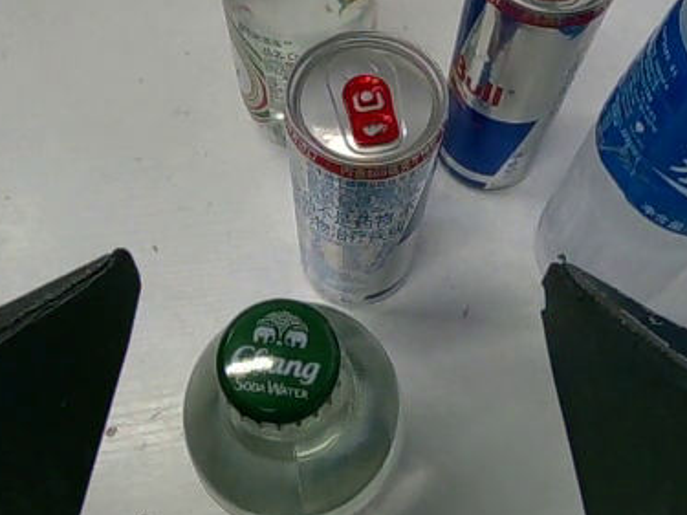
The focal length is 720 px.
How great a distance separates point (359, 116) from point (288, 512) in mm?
114

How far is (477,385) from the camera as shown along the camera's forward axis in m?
0.32

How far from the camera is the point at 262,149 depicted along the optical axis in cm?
36.6

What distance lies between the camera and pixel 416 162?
0.22 m

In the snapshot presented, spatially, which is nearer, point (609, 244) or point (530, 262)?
point (609, 244)

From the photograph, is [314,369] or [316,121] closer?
[314,369]

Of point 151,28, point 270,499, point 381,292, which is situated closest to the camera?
point 270,499

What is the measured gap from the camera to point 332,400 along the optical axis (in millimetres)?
158

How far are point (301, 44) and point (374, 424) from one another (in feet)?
0.51

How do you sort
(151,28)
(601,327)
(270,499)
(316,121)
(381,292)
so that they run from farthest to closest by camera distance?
(151,28) > (381,292) > (316,121) > (270,499) > (601,327)

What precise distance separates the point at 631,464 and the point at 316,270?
221mm

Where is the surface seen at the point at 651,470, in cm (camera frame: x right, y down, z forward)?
(4.0, 2.8, 9.5)

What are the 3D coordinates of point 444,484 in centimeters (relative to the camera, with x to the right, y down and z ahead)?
(4.2, 9.4, 30.7)

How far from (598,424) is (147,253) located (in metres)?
0.27

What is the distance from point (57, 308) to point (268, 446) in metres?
0.07

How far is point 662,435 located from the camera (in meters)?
0.09

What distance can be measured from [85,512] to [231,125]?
0.19 m

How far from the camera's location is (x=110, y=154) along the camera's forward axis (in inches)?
14.33

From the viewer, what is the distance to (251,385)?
0.502 feet

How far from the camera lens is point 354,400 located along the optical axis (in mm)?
184

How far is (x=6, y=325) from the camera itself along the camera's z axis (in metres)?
0.10

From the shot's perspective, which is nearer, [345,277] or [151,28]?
[345,277]

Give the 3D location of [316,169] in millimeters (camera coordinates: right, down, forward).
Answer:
(-9, -28, 225)
